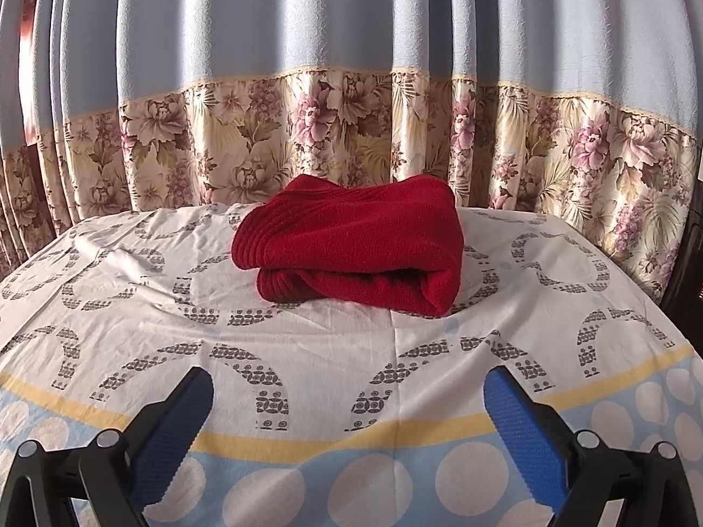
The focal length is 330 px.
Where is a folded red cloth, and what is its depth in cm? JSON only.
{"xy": [350, 246], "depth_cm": 28.7}
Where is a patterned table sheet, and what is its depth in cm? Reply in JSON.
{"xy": [345, 364], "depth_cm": 24.6}
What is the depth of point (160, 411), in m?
0.073
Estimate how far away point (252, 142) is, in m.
0.687
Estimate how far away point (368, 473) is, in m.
0.166
